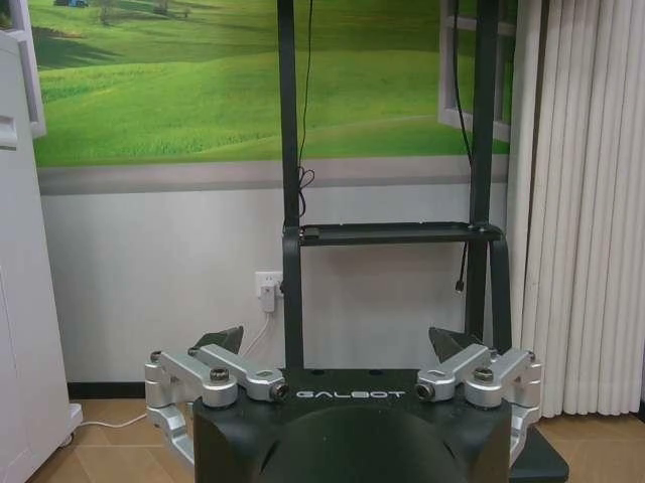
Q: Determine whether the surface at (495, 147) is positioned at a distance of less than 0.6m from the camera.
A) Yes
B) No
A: B)
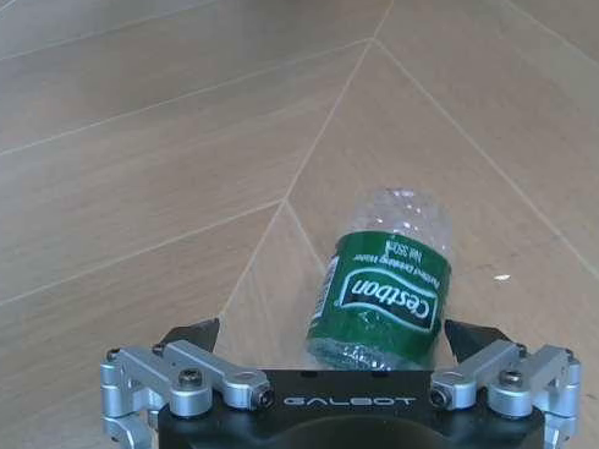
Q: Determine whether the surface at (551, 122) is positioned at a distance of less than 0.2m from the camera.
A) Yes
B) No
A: B)
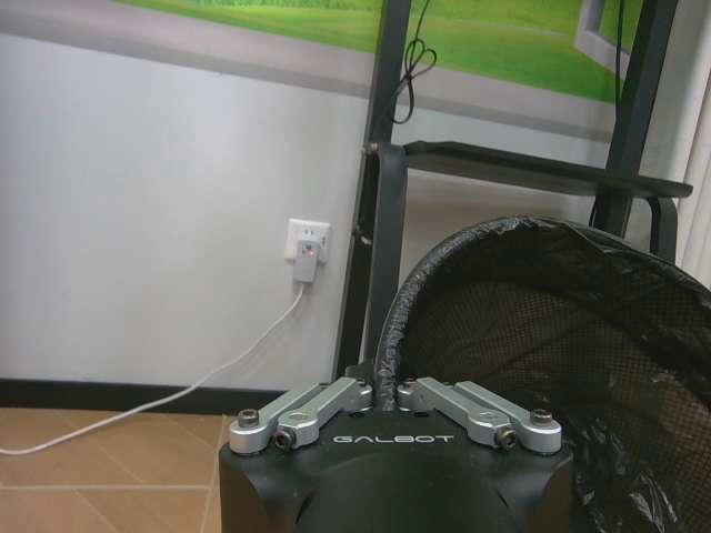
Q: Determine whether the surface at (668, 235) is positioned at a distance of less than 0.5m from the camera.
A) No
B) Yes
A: A)
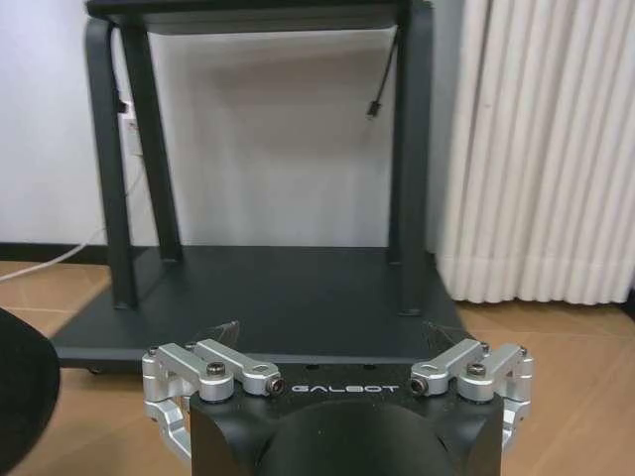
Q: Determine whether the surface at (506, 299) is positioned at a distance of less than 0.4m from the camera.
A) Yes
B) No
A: B)
